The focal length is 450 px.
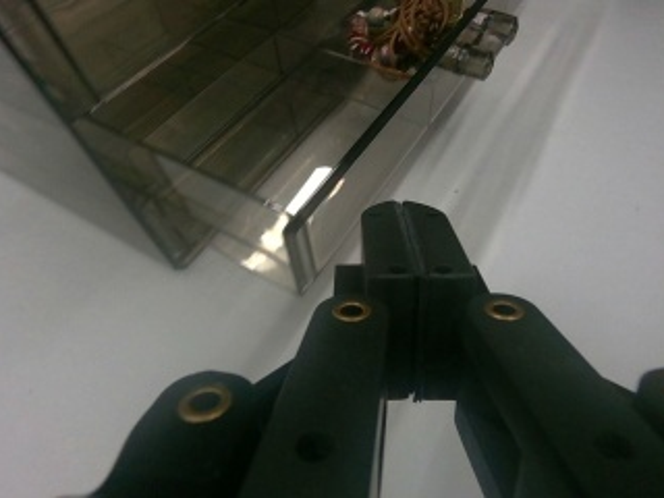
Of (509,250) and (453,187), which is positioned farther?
(453,187)

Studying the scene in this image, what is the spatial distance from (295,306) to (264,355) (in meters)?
0.021

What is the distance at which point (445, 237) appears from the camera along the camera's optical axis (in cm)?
9.1

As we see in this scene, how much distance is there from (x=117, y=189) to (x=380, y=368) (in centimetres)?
11.1

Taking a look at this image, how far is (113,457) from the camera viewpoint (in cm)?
14.3

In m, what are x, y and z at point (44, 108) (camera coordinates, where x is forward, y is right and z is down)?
(0.120, -0.073, -0.036)

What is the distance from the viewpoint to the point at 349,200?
0.139 m

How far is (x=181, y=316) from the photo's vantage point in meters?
0.169

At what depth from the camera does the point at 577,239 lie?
164mm

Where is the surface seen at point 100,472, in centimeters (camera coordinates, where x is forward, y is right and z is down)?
(14.1, -6.9, 6.7)

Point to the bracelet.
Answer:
(393, 34)

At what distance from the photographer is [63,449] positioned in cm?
14.6

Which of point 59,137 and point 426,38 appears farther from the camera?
point 426,38

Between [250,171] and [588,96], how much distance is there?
0.167 metres

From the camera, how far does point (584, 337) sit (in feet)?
0.467

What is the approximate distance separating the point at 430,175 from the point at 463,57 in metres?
0.053

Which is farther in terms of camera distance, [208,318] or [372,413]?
[208,318]

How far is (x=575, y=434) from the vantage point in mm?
49
